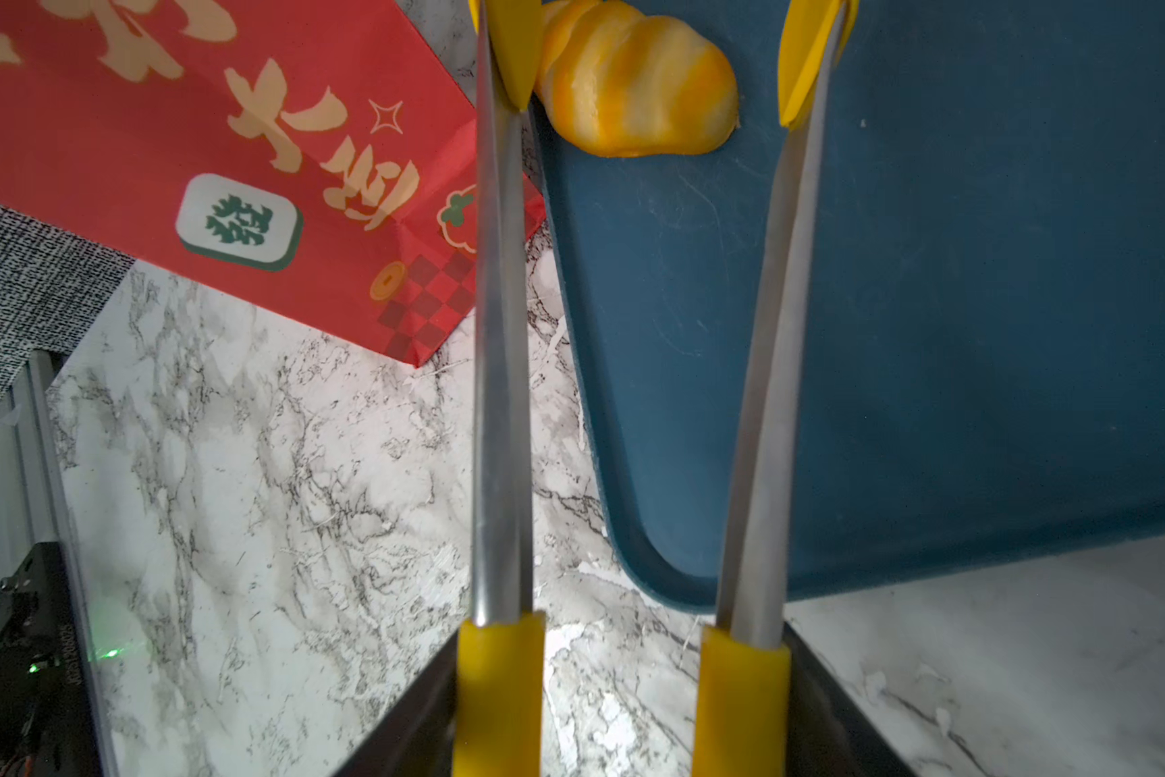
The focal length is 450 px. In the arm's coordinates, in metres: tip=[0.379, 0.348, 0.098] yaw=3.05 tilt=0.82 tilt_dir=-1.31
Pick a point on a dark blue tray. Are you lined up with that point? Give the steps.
Dark blue tray: pixel (1047, 366)
Spot straight below the gripper: (696, 609)
Gap right in the picture ~ 0.112 m
Gap up in the picture ~ 0.071 m
Picture right, in the arm's axes = (cos(yaw), sin(yaw)) = (cos(3.05), sin(3.05)) = (-0.996, 0.091)
Picture up, in the arm's axes = (-sin(yaw), cos(yaw)) = (-0.091, -0.996)
Move = gap right * picture right + gap up * picture up = 0.112 * (-0.996, 0.091) + 0.071 * (-0.091, -0.996) = (-0.118, -0.061) m
New position = tip + move = (0.379, 0.348) + (-0.118, -0.061) = (0.261, 0.287) m
Length of the move = sqrt((-0.118)**2 + (-0.061)**2) = 0.133 m
Lined up (within 0.02 m)? 0.133 >= 0.02, so no
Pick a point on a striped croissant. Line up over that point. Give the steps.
Striped croissant: pixel (638, 91)
Spot straight below the gripper: (696, 609)
Gap right in the picture ~ -0.010 m
Gap up in the picture ~ 0.186 m
Picture right, in the arm's axes = (cos(yaw), sin(yaw)) = (cos(3.05), sin(3.05)) = (-0.996, 0.091)
Picture up, in the arm's axes = (-sin(yaw), cos(yaw)) = (-0.091, -0.996)
Move = gap right * picture right + gap up * picture up = -0.010 * (-0.996, 0.091) + 0.186 * (-0.091, -0.996) = (-0.007, -0.186) m
New position = tip + move = (0.379, 0.348) + (-0.007, -0.186) = (0.372, 0.162) m
Length of the move = sqrt((-0.007)**2 + (-0.186)**2) = 0.186 m
Lined up before moving (within 0.02 m)? 0.186 >= 0.02, so no
